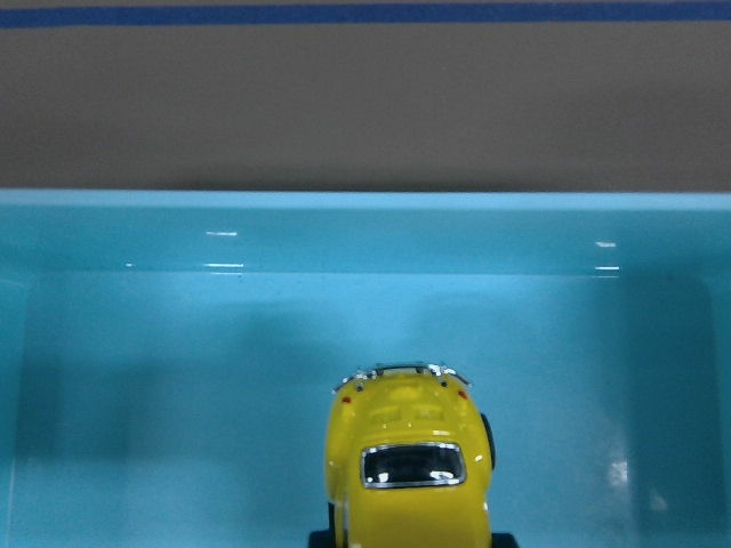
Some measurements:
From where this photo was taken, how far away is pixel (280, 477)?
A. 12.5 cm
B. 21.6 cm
B
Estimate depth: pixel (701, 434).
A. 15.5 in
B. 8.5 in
B
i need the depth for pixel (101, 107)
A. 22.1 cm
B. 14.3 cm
A
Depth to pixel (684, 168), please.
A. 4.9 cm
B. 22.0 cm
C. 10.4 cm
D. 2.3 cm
B
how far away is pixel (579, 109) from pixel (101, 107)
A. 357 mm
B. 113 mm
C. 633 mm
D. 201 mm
D
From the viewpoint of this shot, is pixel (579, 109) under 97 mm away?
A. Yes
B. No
B
